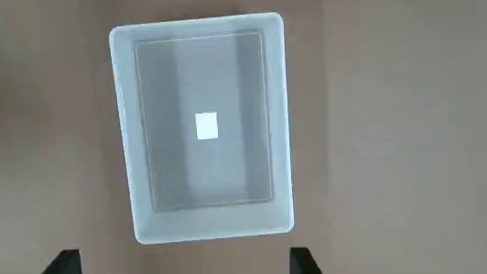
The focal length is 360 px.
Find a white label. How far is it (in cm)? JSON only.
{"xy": [205, 120], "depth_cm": 60.7}
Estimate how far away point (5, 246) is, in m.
0.647
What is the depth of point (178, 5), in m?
0.576
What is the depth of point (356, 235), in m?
0.638
